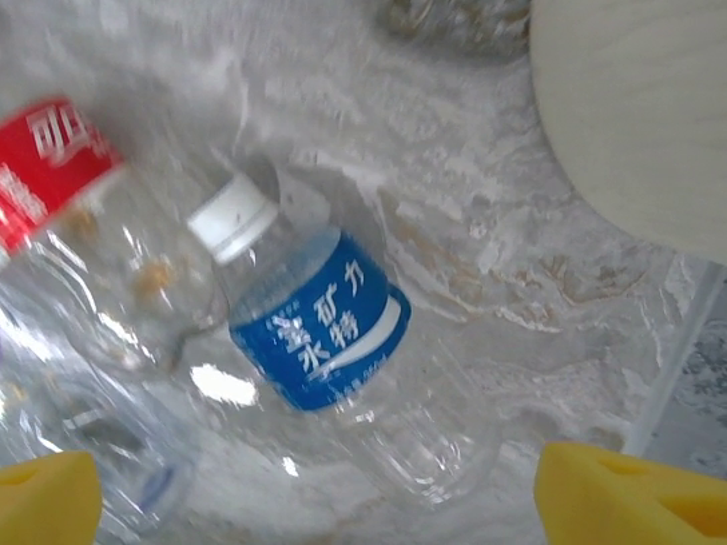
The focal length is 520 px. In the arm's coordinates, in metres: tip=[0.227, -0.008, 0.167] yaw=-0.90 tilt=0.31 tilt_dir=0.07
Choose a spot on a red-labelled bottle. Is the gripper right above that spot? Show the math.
Red-labelled bottle: at (28, 179)
Going straight down, the gripper lands at: (266, 324)
Offset right in the picture ≈ -0.072 m
Offset up in the picture ≈ 0.054 m
Picture right, in the arm's axes = (cos(yaw), sin(yaw)) = (cos(-0.90), sin(-0.90)) = (0.622, -0.783)
Picture up, in the arm's axes = (-sin(yaw), cos(yaw)) = (0.783, 0.622)
Move = offset right * picture right + offset up * picture up = -0.072 * (0.622, -0.783) + 0.054 * (0.783, 0.622) = (-0.003, 0.090) m
New position = tip + move = (0.227, -0.008) + (-0.003, 0.090) = (0.224, 0.082) m
Length of the move = sqrt((-0.003)^2 + 0.090^2) = 0.090 m
Lined up (within 0.02 m)? 0.090 >= 0.02, so no
